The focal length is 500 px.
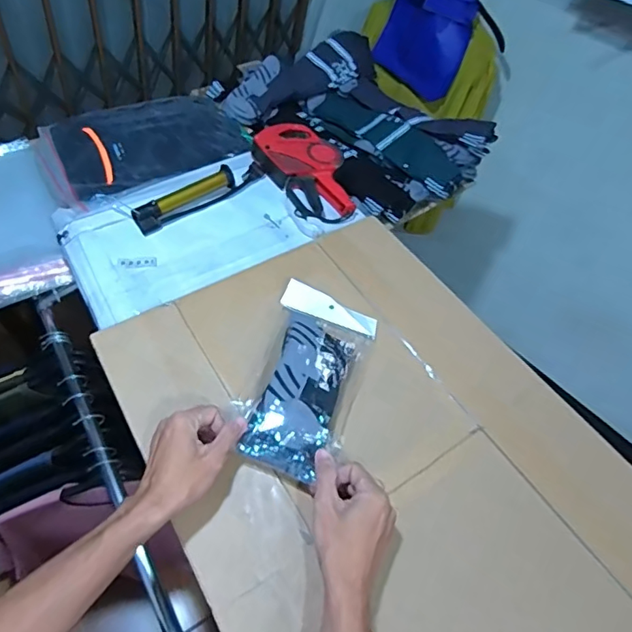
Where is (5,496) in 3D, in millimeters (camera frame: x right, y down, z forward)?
(-515, 296, 799)

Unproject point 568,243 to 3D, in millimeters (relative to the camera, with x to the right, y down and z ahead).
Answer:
(765, -240, 1710)

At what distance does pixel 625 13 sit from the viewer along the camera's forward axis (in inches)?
51.76

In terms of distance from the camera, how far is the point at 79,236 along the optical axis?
29.34 inches

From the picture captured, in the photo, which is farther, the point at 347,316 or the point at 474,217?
the point at 474,217

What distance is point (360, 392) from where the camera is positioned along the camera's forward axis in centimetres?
69.1

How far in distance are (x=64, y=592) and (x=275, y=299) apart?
1.409 ft

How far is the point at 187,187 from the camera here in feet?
2.69

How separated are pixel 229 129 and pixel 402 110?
1.346ft

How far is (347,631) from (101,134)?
2.858ft

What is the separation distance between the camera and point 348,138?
1122 mm

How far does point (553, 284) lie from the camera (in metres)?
1.79

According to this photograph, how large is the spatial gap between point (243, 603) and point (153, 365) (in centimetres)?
28.2

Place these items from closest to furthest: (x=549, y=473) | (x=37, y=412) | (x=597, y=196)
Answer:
(x=549, y=473), (x=37, y=412), (x=597, y=196)

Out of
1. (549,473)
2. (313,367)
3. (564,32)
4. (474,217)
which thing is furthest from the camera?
(474,217)

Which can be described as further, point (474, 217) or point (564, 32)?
point (474, 217)

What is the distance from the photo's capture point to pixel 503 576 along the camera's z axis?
60.9 cm

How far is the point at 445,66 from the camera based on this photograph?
1.38 meters

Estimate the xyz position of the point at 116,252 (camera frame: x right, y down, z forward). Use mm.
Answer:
(-315, -101, 745)

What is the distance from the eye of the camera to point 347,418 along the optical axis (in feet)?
2.20

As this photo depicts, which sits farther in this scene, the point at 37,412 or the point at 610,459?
the point at 37,412

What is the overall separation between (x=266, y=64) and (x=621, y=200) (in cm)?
111.0

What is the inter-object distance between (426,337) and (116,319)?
17.78 inches
